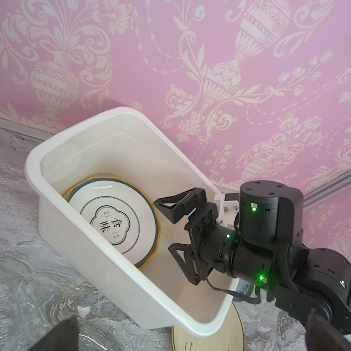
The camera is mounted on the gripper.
The approach depth from the fingertips to the white dark-rimmed plate @ [114, 222] is about 13.0 inches.
The left/right gap between the gripper fingers and the white dark-rimmed plate @ [114, 222] measures 5.8 inches to the left.
